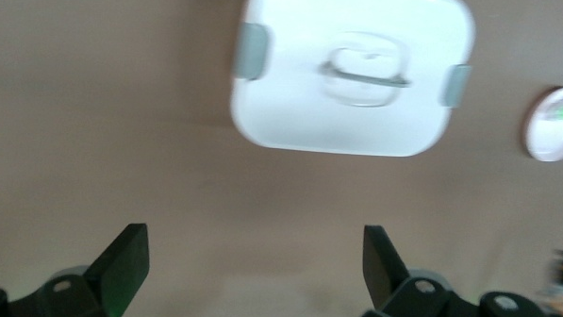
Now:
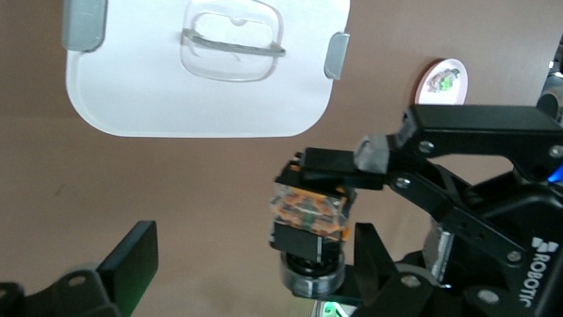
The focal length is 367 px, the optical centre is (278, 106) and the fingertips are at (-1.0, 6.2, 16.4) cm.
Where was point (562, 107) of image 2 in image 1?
out of view
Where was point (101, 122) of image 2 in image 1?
[255, 135]
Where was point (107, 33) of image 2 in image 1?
[268, 65]
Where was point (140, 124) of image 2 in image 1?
[283, 138]
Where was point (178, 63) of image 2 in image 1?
[318, 90]
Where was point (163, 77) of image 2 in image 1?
[305, 101]
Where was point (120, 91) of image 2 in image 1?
[271, 111]
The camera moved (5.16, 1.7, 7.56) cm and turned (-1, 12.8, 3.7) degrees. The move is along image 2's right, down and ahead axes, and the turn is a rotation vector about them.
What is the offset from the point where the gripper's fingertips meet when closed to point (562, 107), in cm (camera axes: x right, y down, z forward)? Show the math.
In image 1: out of view, so can't triangulate
Depth by eye ≈ 20.8 cm
Right of the camera ≈ 16.3 cm
Down from the camera ≈ 0.0 cm
Offset = (right, down, depth) − fingertips = (16.3, 0.0, 20.8) − (-1.0, 6.2, 16.4) = (17.3, -6.2, 4.4) cm
Between the fingers? no
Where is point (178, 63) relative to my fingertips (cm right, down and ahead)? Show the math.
In image 1: (318, 90)
Lens distortion: small
Corrected for the turn = (318, 90) rotated by (1, -12.8, -3.7) degrees = (234, 84)
Disparity in x = 234 − 178 = 56 px
Pixels from centre = 234 − 278 = -44 px
Depth = (focal length × move right − pixels from centre × move ahead) ÷ disparity = (367 × 5.16 − (-44) × 7.56) ÷ 56 = (1893.72 − (-332.64)) ÷ 56 = 2226.36 ÷ 56 = 39.8 cm
Right of the camera = (x − centre x) × depth ÷ focal length = (178 − 278) × 39.8 ÷ 367 = -10.8 cm
Down from the camera = (y − centre y) × depth ÷ focal length = (63 − 106) × 39.8 ÷ 367 = -4.7 cm
Offset = (right, down, depth) − fingertips = (-10.8, -4.7, 39.8) − (-1.0, 6.2, 16.4) = (-9.8, -10.9, 23.4) cm
Between the fingers? no
